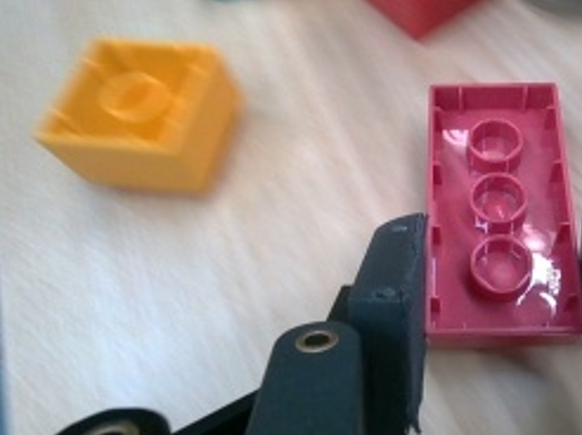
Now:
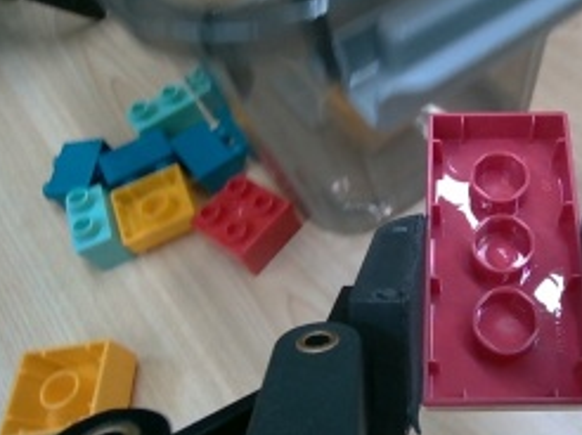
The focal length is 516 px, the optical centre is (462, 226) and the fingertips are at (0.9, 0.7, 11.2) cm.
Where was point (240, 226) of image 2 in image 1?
out of view
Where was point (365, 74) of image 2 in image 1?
out of view
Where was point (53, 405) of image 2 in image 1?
[120, 113]
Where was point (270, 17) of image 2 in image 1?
out of view
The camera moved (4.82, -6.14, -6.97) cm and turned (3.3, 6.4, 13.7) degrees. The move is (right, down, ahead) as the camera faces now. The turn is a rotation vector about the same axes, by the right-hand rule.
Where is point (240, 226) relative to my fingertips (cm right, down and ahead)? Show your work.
In image 1: out of view, so can't triangulate
Estimated depth ≈ 21.6 cm
Right of the camera = (x - centre x) * depth / focal length = (240 - 462) * 21.6 / 516 = -9.3 cm
Down from the camera = (y - centre y) * depth / focal length = (226 - 226) * 21.6 / 516 = 0.0 cm
From the fingertips = (right, down, depth) - fingertips = (-9.3, 0.0, 21.6) - (0.9, 0.7, 11.2) = (-10.2, -0.7, 10.4) cm
Between the fingers? no
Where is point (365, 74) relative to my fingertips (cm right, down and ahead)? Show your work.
In image 1: out of view, so can't triangulate
Estimated depth ≈ 13.9 cm
Right of the camera = (x - centre x) * depth / focal length = (365 - 462) * 13.9 / 516 = -2.6 cm
Down from the camera = (y - centre y) * depth / focal length = (74 - 226) * 13.9 / 516 = -4.1 cm
From the fingertips = (right, down, depth) - fingertips = (-2.6, -4.1, 13.9) - (0.9, 0.7, 11.2) = (-3.5, -4.8, 2.7) cm
Between the fingers? no
